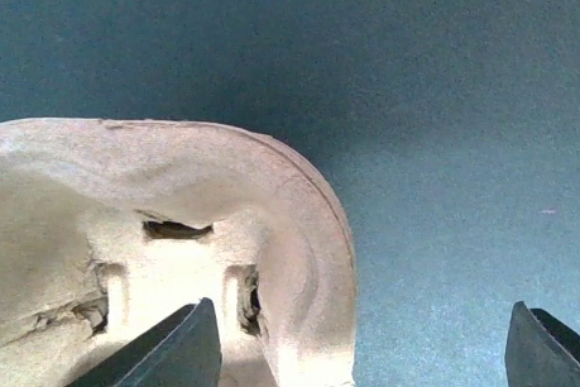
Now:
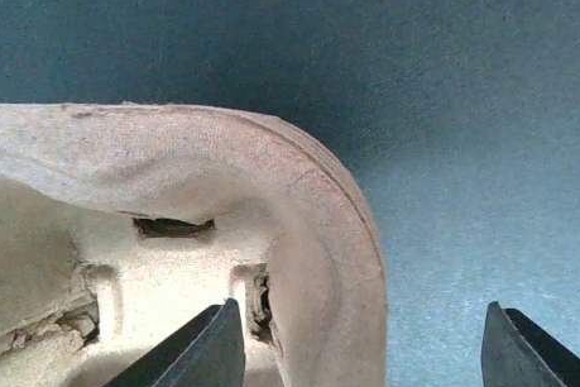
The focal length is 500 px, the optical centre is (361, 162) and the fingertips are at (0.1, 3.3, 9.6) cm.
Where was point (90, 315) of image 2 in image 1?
[99, 309]
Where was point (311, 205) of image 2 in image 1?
[294, 203]
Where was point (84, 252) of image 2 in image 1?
[97, 251]
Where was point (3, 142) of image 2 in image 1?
[50, 147]
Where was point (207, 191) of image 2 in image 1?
[212, 192]
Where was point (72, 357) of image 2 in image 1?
[82, 344]
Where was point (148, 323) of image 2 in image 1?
[150, 316]
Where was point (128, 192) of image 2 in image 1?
[147, 191]
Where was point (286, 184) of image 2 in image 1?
[275, 185]
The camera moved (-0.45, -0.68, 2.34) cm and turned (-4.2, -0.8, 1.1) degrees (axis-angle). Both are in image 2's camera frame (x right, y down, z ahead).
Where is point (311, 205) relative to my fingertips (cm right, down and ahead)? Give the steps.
Same point in image 1: (294, 203)
Lens distortion: small
Without the rotation = (294, 203) rotated by (4.2, 0.8, -1.1) degrees = (302, 167)
Parallax in y = 167 - 205 = -38 px
Pixels from centre = 167 - 162 = 5 px
Depth = (focal length * move down - pixels from centre * move ahead) / parallax = (500 * (-0.68) - 5 * 2.34) / (-38) = (-340 - 11.7) / (-38) = -351.7 / (-38) = 9.3 cm
Right of the camera = (x - centre x) * depth / focal length = (311 - 361) * 9.3 / 500 = -0.9 cm
Down from the camera = (y - centre y) * depth / focal length = (205 - 162) * 9.3 / 500 = 0.8 cm
Offset = (right, down, depth) - fingertips = (-0.9, 0.8, 9.3) - (0.1, 3.3, 9.6) = (-1.0, -2.5, -0.3) cm
Is that point where the fingertips would close? no
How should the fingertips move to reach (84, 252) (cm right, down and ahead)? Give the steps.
Same point in image 1: (97, 251)
Lens distortion: small
Without the rotation = (97, 251) rotated by (4.2, 0.8, -1.1) degrees = (110, 218)
Parallax in y = 218 - 252 = -34 px
Pixels from centre = 218 - 162 = 56 px
Depth = (focal length * move down - pixels from centre * move ahead) / parallax = (500 * (-0.68) - 56 * 2.34) / (-34) = (-340 - 131.04) / (-34) = -471.04 / (-34) = 13.9 cm
Right of the camera = (x - centre x) * depth / focal length = (84 - 361) * 13.9 / 500 = -7.7 cm
Down from the camera = (y - centre y) * depth / focal length = (252 - 162) * 13.9 / 500 = 2.5 cm
Offset = (right, down, depth) - fingertips = (-7.7, 2.5, 13.9) - (0.1, 3.3, 9.6) = (-7.8, -0.8, 4.3) cm
Is that point where the fingertips would close? no
